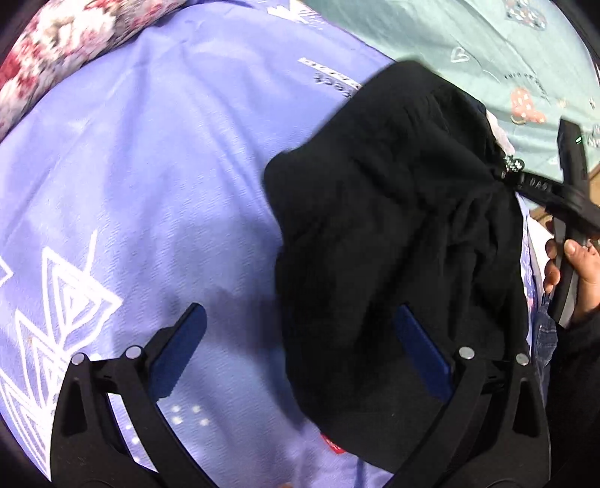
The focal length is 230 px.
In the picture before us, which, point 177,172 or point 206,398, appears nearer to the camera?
point 206,398

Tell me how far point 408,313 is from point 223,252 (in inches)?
4.41

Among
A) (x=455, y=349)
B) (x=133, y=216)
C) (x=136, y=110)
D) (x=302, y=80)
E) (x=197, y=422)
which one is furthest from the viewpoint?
(x=302, y=80)

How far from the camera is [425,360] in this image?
0.074 metres

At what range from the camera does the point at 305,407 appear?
0.380 ft

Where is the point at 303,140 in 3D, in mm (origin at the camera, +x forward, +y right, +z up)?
(208, 3, 94)

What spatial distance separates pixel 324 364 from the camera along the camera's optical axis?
0.123 meters

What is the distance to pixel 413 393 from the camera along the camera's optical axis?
110mm

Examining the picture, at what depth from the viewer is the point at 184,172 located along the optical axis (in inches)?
5.87

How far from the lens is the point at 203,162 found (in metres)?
0.158

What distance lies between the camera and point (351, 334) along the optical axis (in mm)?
128

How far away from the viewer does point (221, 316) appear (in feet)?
0.406

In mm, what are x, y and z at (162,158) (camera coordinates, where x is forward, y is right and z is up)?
(145, -104, 60)

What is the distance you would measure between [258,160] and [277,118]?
6.2 centimetres

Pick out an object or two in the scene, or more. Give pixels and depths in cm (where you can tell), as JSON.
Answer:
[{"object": "purple bedsheet", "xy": [150, 168], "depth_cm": 13.8}, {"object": "black pants", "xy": [394, 232], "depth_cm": 16.3}, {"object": "floral pillow", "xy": [75, 41]}, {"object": "teal heart-print sheet", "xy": [487, 48]}]

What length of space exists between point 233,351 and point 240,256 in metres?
0.060

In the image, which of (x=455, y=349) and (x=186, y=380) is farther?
(x=186, y=380)

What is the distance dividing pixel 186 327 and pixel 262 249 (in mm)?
76
